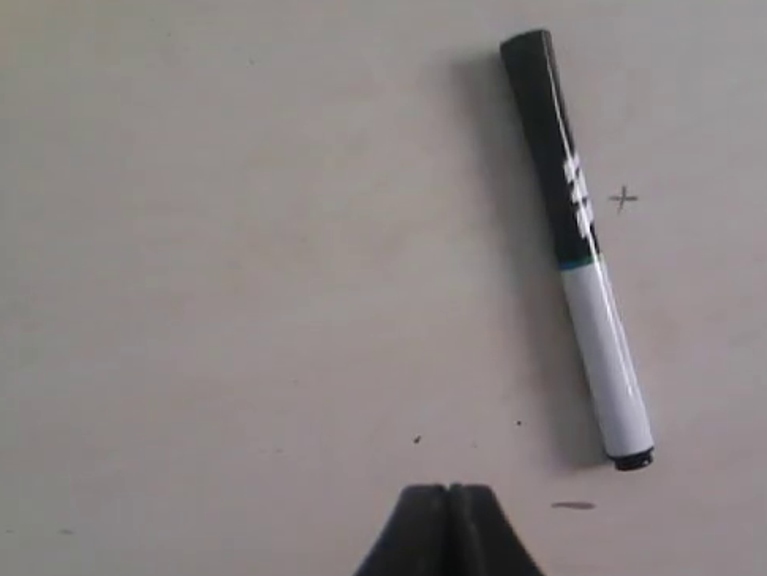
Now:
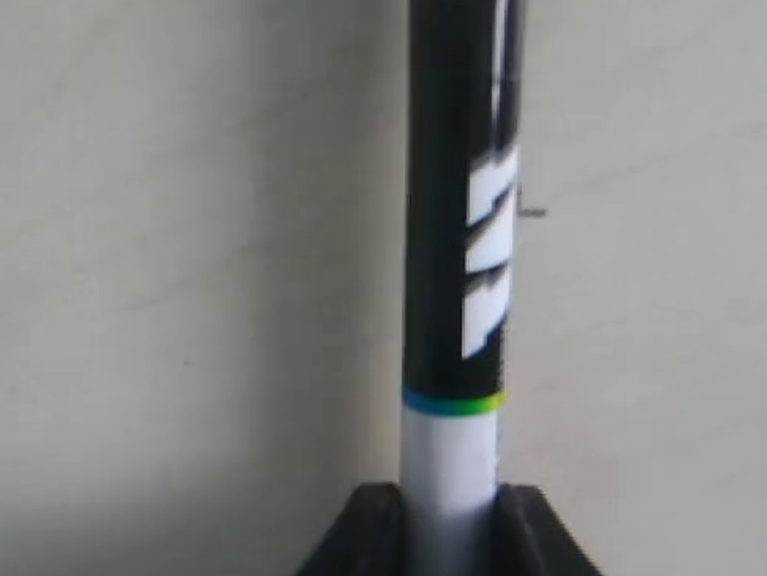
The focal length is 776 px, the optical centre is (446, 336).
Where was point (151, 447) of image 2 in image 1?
[449, 314]
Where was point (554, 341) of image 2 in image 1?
[644, 262]
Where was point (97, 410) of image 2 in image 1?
[426, 294]
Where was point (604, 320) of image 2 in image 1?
[668, 251]
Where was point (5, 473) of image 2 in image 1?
[380, 326]
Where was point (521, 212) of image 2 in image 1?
[627, 198]
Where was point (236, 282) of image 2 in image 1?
[495, 230]
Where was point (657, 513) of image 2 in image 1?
[700, 358]
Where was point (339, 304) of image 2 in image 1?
[542, 242]
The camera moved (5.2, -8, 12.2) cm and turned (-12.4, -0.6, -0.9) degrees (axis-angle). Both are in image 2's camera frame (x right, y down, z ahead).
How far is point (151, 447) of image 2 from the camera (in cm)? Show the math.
Match in image 1: (449, 314)
Lens distortion: small
Without the rotation = (449, 314) rotated by (12.4, 0.6, 0.9) degrees = (459, 142)
Parallax in x = 459 - 151 = 308 px
Pixels from centre = 459 - 446 = 13 px
Depth = (focal length * move right - pixels from centre * move ahead) / parallax = (776 * 5.2 - 13 * 12.2) / 308 = (4035.2 - 158.6) / 308 = 3876.6 / 308 = 12.6 cm
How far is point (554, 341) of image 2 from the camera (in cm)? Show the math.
Match in image 1: (644, 262)
Lens distortion: small
Without the rotation = (644, 262) rotated by (12.4, 0.6, 0.9) degrees = (664, 89)
Parallax in y = 89 - 341 = -252 px
Pixels from centre = 89 - 336 = -247 px
Depth = (focal length * move down - pixels from centre * move ahead) / parallax = (776 * (-8) - (-247) * 12.2) / (-252) = (-6208 - (-3013.4)) / (-252) = -3194.6 / (-252) = 12.7 cm
